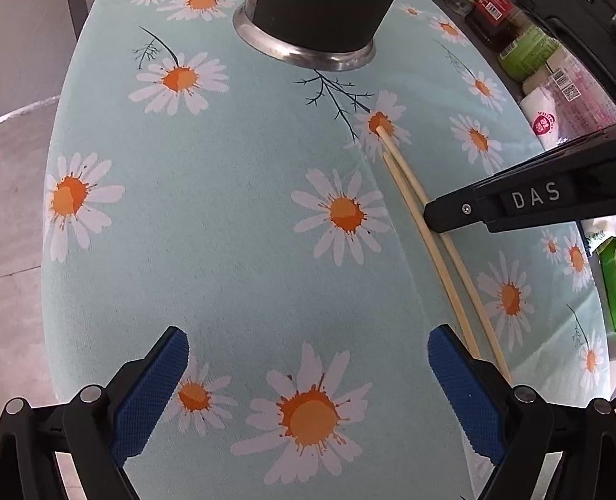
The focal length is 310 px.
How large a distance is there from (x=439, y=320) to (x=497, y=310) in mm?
52

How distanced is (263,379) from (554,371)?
0.23 meters

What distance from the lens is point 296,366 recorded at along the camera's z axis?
0.13 meters

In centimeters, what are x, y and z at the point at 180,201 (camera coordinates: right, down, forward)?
(-6.2, -2.3, 14.2)

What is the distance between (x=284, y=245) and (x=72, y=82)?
0.599 feet

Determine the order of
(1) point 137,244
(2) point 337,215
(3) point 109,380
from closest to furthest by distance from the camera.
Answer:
(3) point 109,380, (1) point 137,244, (2) point 337,215

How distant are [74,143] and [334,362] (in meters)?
0.18

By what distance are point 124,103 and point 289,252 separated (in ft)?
0.44

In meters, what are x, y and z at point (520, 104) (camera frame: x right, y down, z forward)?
(0.248, -0.169, 0.274)

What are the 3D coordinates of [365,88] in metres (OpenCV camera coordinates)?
(0.042, -0.116, 0.202)

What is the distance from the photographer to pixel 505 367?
16.5 cm

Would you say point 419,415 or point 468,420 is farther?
point 419,415

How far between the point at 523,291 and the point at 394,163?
13.5 cm

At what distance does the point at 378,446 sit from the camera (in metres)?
0.13

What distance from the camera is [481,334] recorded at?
16.7 cm

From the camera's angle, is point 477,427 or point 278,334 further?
point 278,334

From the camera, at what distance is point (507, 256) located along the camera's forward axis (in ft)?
0.64

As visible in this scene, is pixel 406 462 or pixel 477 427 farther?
pixel 406 462

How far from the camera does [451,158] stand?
205 mm

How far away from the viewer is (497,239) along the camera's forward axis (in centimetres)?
19.5

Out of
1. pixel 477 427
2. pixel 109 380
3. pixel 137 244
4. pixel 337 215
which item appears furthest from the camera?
pixel 337 215

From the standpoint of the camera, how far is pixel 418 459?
0.13 metres

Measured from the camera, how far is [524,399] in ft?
0.20
